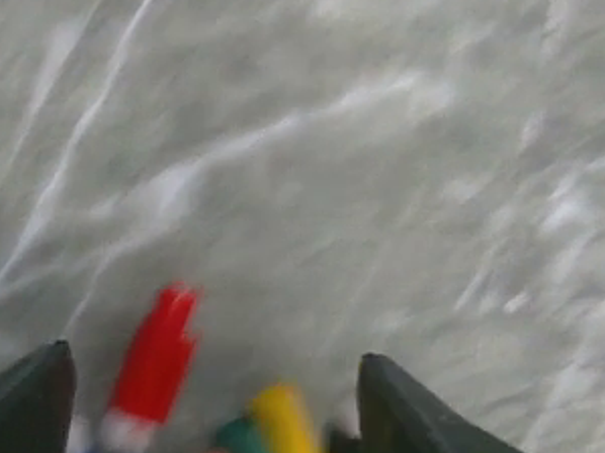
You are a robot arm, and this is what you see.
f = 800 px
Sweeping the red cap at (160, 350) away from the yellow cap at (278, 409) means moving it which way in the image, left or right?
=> left
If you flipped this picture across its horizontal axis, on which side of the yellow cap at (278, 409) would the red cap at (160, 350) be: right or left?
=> left
